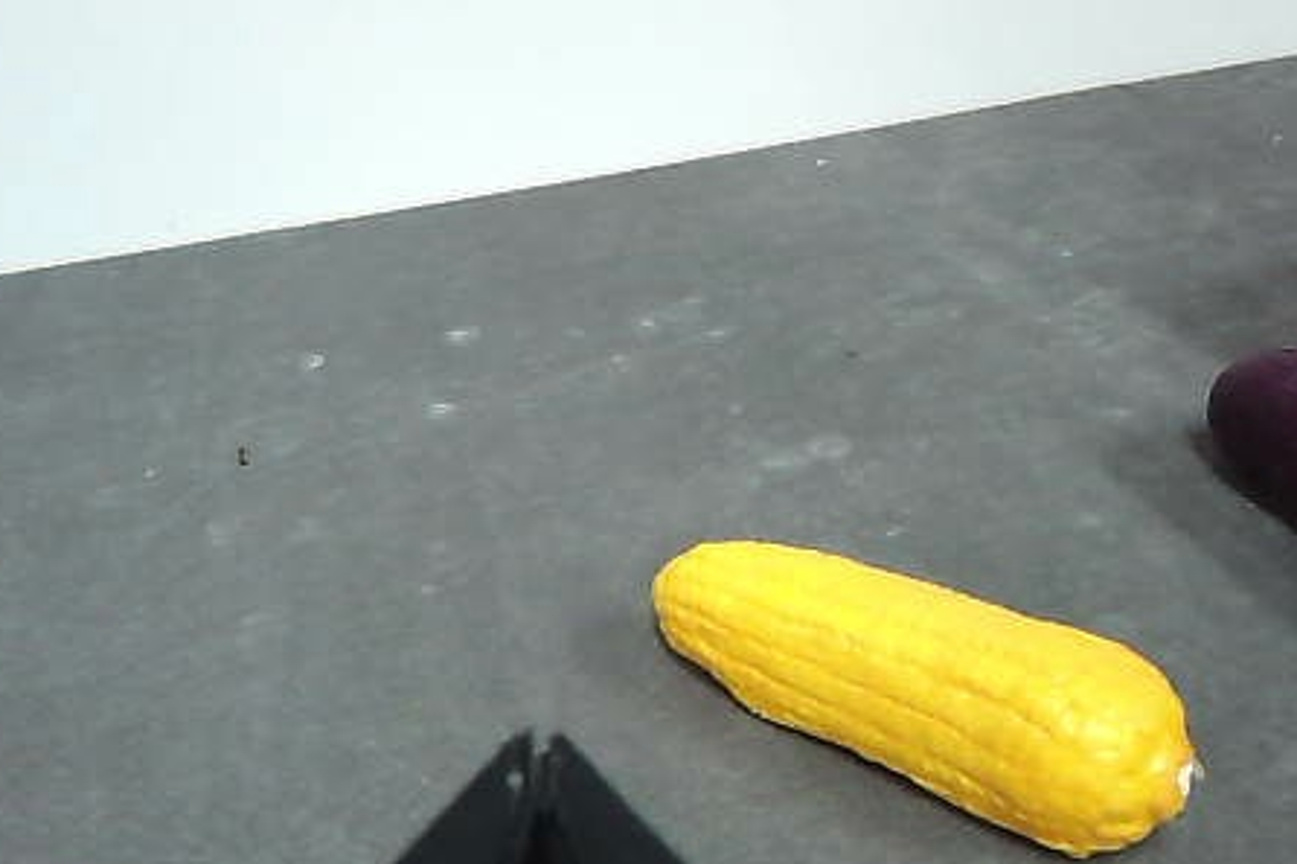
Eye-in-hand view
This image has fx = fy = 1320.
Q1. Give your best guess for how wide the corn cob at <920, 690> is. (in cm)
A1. 4.3cm.

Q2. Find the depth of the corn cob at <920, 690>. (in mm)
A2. 287mm.

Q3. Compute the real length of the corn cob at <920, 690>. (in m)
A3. 0.135m.

